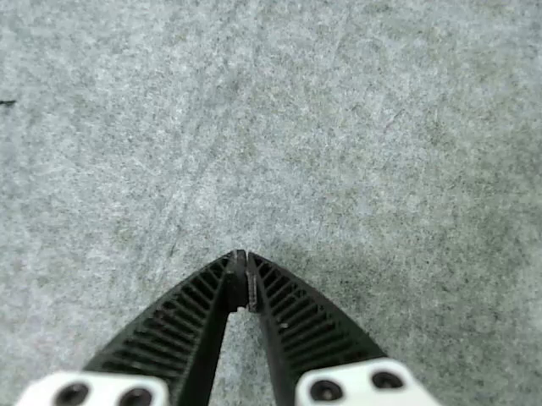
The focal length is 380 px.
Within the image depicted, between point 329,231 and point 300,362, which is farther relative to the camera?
point 329,231

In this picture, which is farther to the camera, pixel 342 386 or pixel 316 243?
pixel 316 243

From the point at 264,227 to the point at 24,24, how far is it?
0.458ft

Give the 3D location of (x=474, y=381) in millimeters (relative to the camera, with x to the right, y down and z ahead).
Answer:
(71, 62, 129)

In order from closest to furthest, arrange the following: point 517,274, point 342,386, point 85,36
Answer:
point 342,386 < point 517,274 < point 85,36

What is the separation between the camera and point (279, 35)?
0.16 m

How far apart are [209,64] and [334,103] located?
0.174 feet

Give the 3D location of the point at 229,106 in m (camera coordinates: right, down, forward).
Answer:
(-0.013, -0.036, 0.154)

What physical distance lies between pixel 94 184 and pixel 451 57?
0.15m

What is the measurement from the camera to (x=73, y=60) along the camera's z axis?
0.16 metres

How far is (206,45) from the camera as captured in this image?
0.16 metres

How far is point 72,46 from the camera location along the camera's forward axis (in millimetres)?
165

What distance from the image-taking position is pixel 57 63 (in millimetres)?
164

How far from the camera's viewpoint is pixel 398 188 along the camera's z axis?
143 millimetres

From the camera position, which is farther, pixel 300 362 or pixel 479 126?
pixel 479 126

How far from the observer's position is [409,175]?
0.469ft

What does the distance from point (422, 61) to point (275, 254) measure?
0.09m

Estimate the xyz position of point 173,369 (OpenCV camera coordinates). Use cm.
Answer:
(-1.8, 3.6, 8.1)

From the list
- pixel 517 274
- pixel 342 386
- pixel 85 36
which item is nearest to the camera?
pixel 342 386

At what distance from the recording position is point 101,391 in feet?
0.23

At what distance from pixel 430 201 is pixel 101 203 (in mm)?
125

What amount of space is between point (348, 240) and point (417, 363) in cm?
4.7

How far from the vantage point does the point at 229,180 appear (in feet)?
0.49
